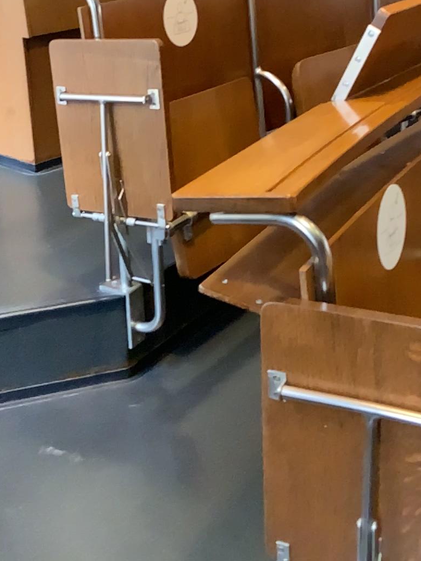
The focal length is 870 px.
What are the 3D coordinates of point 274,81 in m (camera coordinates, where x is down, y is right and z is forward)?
(-0.53, 0.17, 2.27)

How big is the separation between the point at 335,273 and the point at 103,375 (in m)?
1.05

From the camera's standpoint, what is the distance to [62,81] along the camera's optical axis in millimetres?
1912

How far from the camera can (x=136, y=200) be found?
1.93 meters

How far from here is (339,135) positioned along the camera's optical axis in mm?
1319

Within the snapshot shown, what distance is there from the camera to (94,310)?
210cm

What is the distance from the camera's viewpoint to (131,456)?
1.91 metres

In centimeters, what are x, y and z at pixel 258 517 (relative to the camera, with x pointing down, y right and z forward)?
(45, 9, 171)

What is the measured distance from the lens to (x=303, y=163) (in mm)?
1216

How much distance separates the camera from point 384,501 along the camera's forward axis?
3.84 ft

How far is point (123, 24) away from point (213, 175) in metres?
0.96

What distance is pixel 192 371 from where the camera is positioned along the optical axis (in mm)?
2204

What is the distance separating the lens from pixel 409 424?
3.59 ft

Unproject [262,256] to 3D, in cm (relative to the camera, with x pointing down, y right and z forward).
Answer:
(-3, 7, 125)
